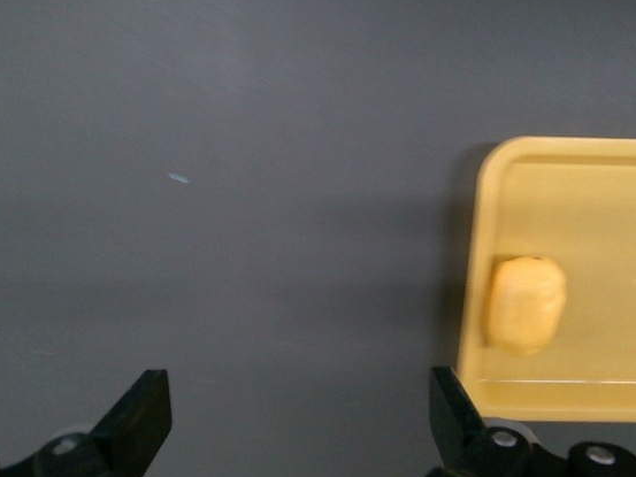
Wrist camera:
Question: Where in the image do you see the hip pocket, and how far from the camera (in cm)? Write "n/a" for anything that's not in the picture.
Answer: n/a

Question: Give the pixel coordinates of the tray. Write "n/a" for anything that's not in the picture.
Answer: [625, 213]

Question: For this image, determine the depth of pixel [542, 217]. Give it in cm. No need to be exact.
Answer: 39 centimeters

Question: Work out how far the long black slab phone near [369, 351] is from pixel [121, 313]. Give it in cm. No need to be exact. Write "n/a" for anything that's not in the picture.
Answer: n/a

